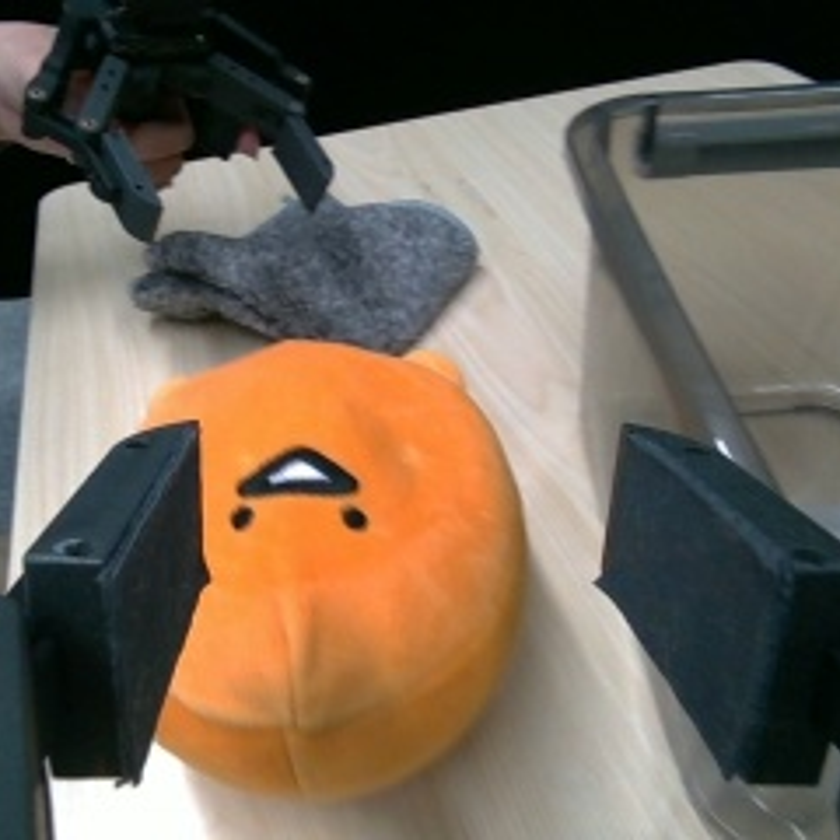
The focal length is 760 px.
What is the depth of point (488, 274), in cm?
43.1
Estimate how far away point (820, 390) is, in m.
0.339
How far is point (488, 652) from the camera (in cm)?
18.2
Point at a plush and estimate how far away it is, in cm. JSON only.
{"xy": [365, 544], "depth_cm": 17.3}
